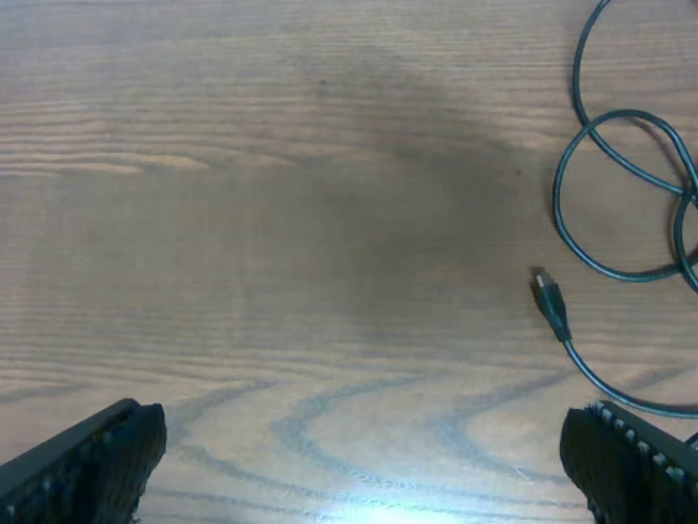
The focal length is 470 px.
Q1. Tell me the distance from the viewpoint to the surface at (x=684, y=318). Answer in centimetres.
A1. 33.7 centimeters

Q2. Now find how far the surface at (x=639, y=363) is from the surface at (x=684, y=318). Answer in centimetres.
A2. 5.0 centimeters

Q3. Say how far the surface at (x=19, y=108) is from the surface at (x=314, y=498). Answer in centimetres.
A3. 43.9 centimeters

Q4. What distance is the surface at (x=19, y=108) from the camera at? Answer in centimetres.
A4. 45.3 centimeters

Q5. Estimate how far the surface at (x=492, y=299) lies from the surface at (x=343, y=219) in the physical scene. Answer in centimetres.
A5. 13.3 centimeters

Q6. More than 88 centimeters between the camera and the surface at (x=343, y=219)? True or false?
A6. false

